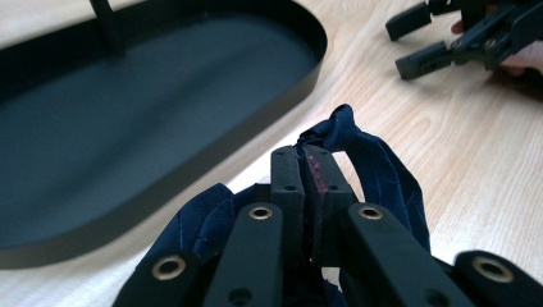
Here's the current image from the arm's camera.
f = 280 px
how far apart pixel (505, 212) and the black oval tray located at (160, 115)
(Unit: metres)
Around 0.245 metres

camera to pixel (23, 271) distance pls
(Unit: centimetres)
Around 13.6 centimetres

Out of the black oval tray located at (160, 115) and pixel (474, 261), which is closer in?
Pixel (474, 261)

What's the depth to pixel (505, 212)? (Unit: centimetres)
Around 18.3 centimetres

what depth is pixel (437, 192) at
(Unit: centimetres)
Around 18.7 centimetres

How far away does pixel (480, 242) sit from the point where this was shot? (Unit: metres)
Around 0.168 metres

